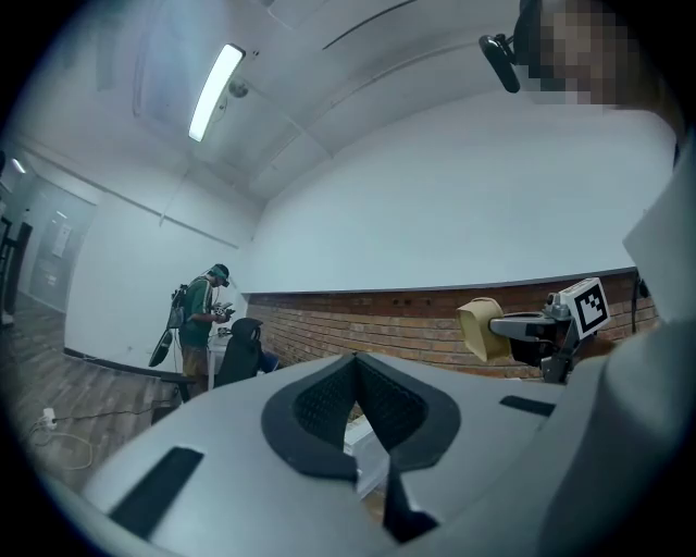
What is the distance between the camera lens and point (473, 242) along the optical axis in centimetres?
66.4

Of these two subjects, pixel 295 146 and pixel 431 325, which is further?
pixel 295 146

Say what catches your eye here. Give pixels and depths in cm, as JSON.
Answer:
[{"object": "container", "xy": [480, 330], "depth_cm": 21.4}, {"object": "person", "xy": [201, 317], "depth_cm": 116.5}]

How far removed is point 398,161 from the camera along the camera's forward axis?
3.608 feet

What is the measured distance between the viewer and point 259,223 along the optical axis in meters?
2.622

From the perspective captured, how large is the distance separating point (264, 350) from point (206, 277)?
101.3 cm

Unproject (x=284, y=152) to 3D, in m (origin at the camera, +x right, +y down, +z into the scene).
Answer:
(-0.847, -1.603, 1.769)

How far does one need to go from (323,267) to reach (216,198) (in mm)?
2393

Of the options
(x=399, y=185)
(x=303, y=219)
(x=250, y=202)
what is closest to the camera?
(x=399, y=185)

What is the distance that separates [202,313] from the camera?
1.177 m

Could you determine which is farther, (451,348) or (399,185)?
(399,185)

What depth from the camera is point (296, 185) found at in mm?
2122

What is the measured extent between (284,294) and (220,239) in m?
1.552

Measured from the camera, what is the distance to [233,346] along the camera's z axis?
3.049 ft

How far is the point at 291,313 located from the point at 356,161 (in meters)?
1.638

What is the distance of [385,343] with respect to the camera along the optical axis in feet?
3.046

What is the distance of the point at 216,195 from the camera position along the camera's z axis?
205.6 centimetres

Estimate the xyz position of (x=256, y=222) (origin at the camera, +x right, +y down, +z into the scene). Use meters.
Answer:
(-1.657, -0.945, 2.622)
